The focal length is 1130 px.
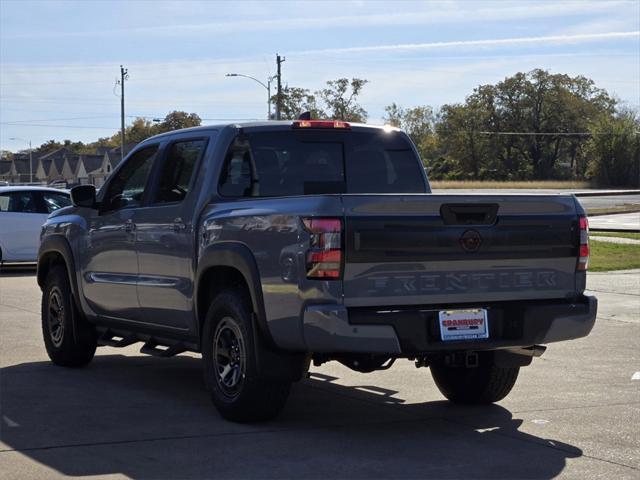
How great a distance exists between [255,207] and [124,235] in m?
2.01

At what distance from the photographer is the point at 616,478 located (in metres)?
6.00

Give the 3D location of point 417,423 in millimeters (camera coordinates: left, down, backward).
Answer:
(-642, 1209, -7441)

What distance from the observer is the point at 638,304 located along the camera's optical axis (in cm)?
1485

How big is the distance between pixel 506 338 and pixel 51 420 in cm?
301

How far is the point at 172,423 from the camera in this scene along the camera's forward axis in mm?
7367

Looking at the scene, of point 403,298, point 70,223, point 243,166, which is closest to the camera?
point 403,298

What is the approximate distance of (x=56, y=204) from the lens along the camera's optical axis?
2155cm

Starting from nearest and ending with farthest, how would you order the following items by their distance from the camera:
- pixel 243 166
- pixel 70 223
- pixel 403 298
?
pixel 403 298
pixel 243 166
pixel 70 223

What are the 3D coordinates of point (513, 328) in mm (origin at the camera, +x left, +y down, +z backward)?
(-1196, 547, -6984)

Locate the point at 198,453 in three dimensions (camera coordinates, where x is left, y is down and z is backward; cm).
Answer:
(70, 123, -649)

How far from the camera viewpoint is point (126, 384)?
353 inches

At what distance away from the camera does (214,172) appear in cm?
798

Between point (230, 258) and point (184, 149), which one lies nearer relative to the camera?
point (230, 258)

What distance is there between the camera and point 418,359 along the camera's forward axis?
292 inches

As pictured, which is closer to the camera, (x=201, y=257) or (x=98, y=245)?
(x=201, y=257)

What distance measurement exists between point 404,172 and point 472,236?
212cm

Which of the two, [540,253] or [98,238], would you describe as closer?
[540,253]

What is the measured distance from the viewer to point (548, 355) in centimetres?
1059

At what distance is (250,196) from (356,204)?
1.65 m

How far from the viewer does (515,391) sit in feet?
28.7

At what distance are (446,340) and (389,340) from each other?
41 cm

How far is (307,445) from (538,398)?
7.88 feet
